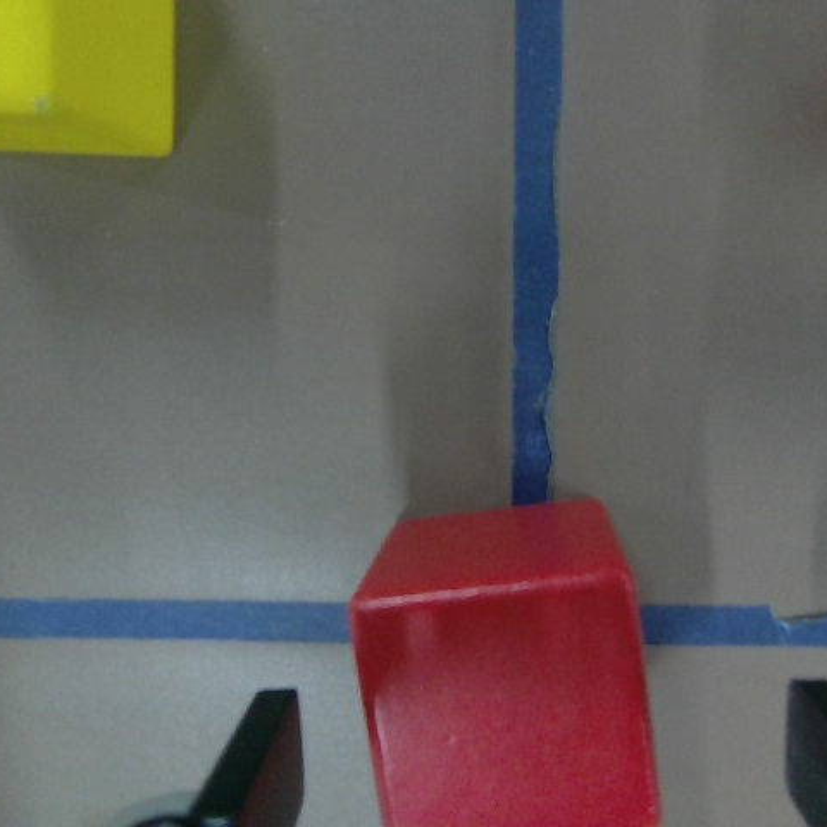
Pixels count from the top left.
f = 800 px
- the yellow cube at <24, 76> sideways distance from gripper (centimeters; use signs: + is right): -8.3
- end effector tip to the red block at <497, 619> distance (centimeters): 3.5
